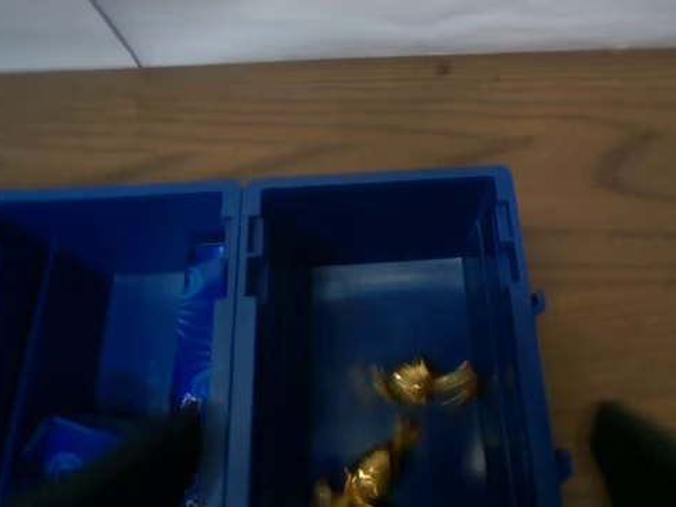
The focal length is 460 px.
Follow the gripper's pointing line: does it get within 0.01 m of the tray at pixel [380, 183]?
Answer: No.
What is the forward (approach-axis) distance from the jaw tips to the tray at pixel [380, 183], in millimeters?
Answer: 91 mm.
